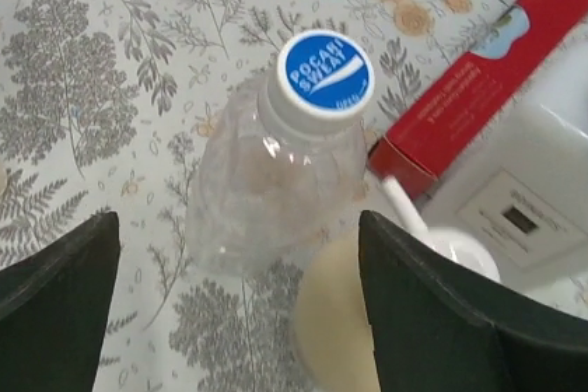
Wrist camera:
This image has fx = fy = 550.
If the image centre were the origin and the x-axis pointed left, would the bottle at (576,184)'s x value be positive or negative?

Negative.

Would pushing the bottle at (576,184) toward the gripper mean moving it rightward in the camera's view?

No.

